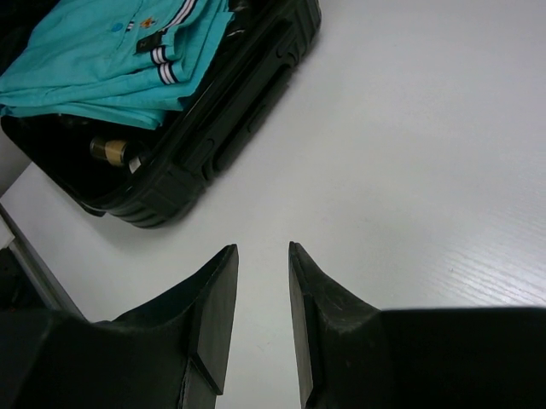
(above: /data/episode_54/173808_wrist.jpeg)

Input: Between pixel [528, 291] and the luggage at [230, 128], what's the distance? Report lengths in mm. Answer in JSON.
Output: {"result_mm": 329}
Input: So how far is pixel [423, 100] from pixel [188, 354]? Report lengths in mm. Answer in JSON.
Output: {"result_mm": 391}
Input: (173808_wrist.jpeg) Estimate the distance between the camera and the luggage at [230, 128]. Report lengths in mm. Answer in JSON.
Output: {"result_mm": 397}
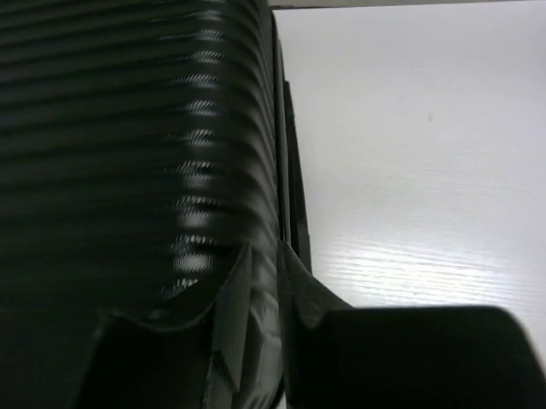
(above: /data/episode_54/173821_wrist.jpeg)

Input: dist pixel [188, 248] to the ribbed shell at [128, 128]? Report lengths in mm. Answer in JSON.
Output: {"result_mm": 83}
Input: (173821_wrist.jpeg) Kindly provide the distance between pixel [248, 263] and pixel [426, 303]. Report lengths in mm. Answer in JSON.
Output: {"result_mm": 245}
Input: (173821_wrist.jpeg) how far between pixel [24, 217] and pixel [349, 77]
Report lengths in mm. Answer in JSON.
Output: {"result_mm": 401}
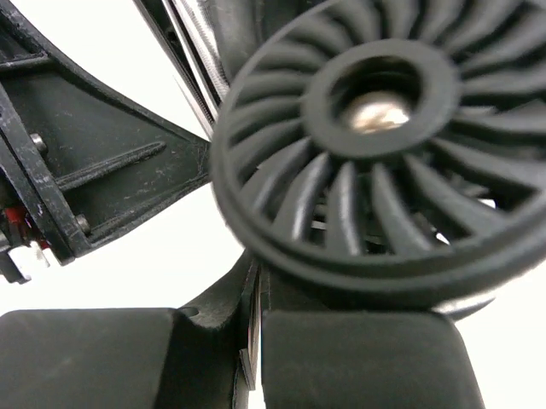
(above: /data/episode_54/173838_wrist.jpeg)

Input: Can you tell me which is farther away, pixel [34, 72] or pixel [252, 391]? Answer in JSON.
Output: {"result": "pixel [34, 72]"}
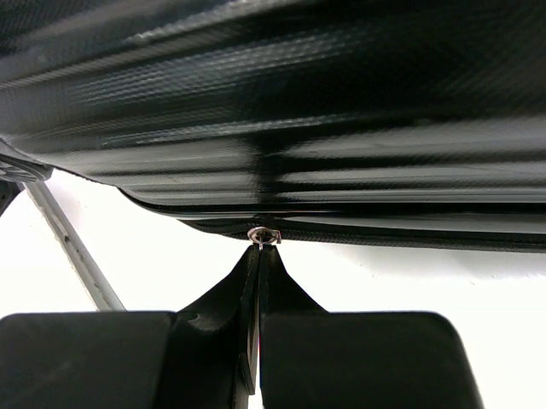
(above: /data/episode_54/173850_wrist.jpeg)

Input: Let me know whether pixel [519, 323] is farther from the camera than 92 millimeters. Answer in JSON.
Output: {"result": true}
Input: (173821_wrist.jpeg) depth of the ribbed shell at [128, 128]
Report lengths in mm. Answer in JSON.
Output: {"result_mm": 191}
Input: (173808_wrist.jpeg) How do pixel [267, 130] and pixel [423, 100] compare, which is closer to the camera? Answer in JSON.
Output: {"result": "pixel [423, 100]"}
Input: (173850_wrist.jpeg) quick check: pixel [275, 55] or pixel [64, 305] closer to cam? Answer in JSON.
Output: {"result": "pixel [275, 55]"}
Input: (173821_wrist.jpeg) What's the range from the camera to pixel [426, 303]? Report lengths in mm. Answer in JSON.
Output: {"result_mm": 311}
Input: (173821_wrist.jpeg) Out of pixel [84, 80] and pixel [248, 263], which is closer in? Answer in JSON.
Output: {"result": "pixel [248, 263]"}
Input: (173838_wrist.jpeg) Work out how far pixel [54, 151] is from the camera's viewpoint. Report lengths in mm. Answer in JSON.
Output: {"result_mm": 114}
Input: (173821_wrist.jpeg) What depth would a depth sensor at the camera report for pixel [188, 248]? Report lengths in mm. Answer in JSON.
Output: {"result_mm": 160}
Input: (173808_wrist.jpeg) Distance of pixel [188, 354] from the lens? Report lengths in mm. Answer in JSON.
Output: {"result_mm": 71}
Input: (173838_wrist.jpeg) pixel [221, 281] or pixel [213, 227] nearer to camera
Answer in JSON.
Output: {"result": "pixel [221, 281]"}
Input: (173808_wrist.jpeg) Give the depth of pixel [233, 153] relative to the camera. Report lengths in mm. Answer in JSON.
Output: {"result_mm": 430}
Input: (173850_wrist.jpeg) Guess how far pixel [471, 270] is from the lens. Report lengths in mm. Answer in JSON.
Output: {"result_mm": 212}
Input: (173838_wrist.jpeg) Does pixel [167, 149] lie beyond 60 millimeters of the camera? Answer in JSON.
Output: {"result": true}
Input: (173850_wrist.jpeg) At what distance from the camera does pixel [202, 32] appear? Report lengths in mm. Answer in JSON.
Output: {"result_mm": 64}
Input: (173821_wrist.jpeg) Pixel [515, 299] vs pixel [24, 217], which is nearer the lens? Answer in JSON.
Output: {"result": "pixel [24, 217]"}
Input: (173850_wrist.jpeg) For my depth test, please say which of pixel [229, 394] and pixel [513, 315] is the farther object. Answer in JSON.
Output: {"result": "pixel [513, 315]"}
